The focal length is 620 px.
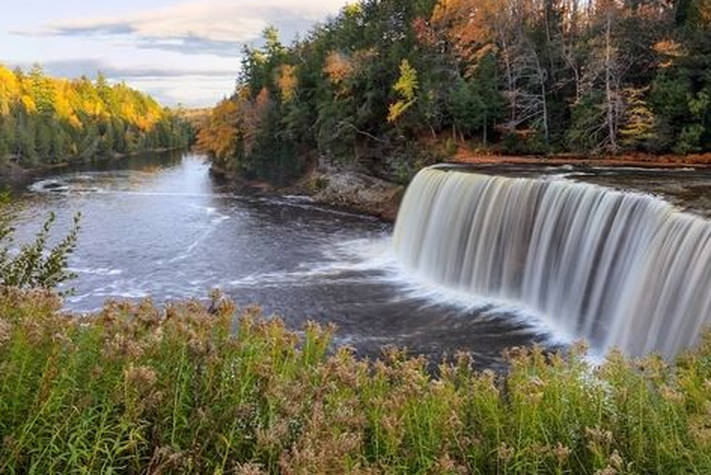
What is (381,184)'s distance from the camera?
39147 millimetres

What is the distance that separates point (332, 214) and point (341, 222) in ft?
8.24

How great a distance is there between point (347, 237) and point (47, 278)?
20.4 m

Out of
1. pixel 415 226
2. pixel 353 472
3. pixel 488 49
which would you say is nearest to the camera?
pixel 353 472

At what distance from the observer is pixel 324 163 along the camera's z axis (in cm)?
4435

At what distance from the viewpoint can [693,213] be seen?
46.3ft

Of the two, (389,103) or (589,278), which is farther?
(389,103)

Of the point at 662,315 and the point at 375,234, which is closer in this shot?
the point at 662,315

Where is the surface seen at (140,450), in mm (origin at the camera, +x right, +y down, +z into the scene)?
(-1193, 1180, 3353)

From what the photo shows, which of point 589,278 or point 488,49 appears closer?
point 589,278

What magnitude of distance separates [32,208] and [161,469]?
4194 cm

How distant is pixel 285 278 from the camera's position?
72.9ft

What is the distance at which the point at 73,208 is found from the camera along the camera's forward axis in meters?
39.6

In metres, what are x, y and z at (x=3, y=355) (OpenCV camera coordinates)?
(-2.08, 0.69, 3.53)

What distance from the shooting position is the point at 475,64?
3913cm

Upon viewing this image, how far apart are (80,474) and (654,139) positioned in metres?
28.6

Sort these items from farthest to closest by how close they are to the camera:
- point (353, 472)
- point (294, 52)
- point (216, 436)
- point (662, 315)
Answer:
point (294, 52) → point (662, 315) → point (216, 436) → point (353, 472)

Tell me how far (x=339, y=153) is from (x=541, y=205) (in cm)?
2513

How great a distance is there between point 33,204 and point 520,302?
119 feet

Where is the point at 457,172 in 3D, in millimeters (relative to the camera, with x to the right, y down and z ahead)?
(4105, -2624, 25249)

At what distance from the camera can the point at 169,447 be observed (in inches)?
127

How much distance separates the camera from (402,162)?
126 feet

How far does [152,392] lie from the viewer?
140 inches
